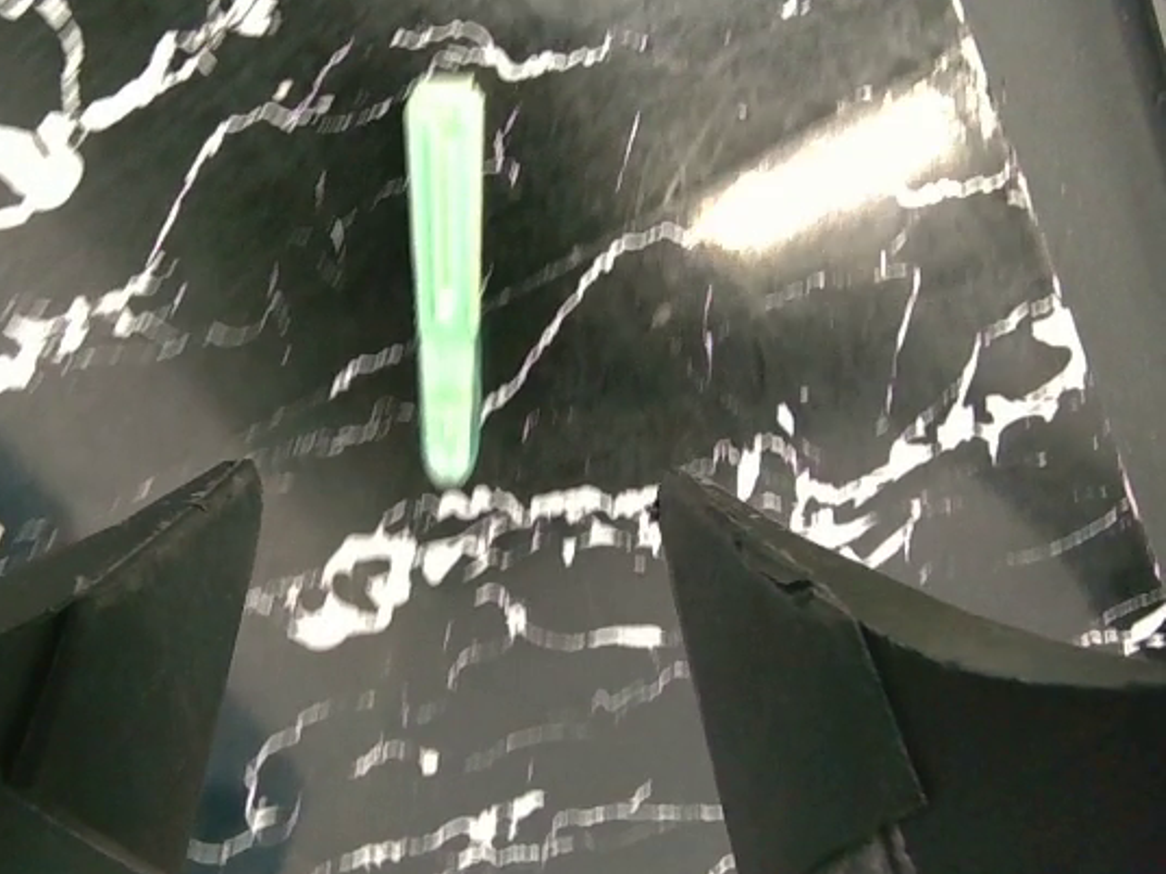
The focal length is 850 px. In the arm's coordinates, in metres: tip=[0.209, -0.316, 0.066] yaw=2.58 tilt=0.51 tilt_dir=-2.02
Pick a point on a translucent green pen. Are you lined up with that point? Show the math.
Translucent green pen: at (449, 101)
Going straight down, the gripper lands at: (474, 410)
Offset right in the image ~ -0.004 m
Offset up in the image ~ 0.063 m
Image right, in the arm's axes = (cos(yaw), sin(yaw)) = (cos(2.58), sin(2.58)) = (-0.846, 0.533)
Image up, in the arm's axes = (-sin(yaw), cos(yaw)) = (-0.533, -0.846)
Move = offset right * image right + offset up * image up = -0.004 * (-0.846, 0.533) + 0.063 * (-0.533, -0.846) = (-0.030, -0.055) m
Goal = tip + move = (0.209, -0.316) + (-0.030, -0.055) = (0.179, -0.371) m
Distance to move = sqrt((-0.030)**2 + (-0.055)**2) = 0.063 m
Lined up (within 0.02 m)? 0.063 >= 0.02, so no
